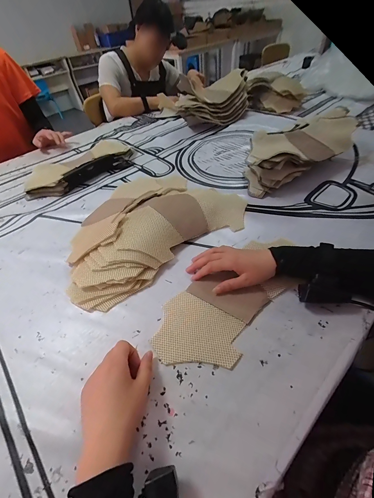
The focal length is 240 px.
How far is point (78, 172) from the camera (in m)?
0.74
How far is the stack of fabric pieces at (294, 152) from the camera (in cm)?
67.8
